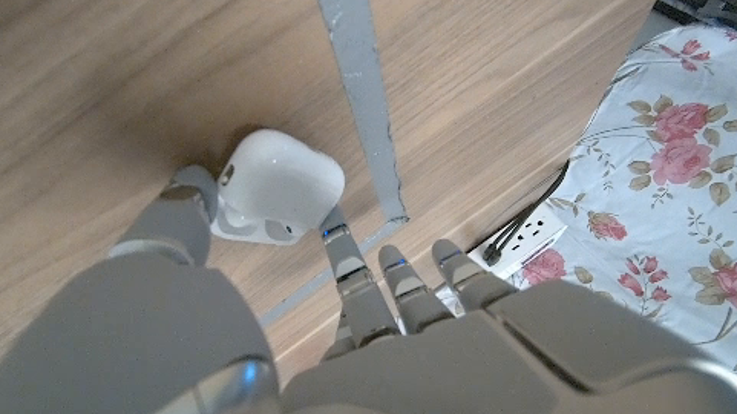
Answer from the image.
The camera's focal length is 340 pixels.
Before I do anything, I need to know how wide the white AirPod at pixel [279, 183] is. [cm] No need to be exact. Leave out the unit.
5
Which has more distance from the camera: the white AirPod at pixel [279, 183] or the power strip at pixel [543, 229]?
power strip
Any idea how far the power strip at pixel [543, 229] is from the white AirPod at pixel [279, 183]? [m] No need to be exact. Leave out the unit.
0.41
